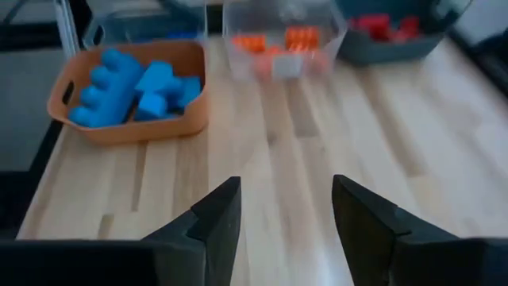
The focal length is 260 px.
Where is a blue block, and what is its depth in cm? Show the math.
Pixel: (108, 96)
Endpoints: (91, 127), (128, 55)
Size in the image = sqrt((128 - 91)**2 + (127 - 55)**2) = 81 px
Physical size ~ 12.0 cm
Depth = focal length * physical size / size in the image = 260 * 12.0 / 81 = 38.5 cm
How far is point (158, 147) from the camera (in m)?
0.38
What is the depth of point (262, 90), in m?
0.45
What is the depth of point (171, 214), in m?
0.32
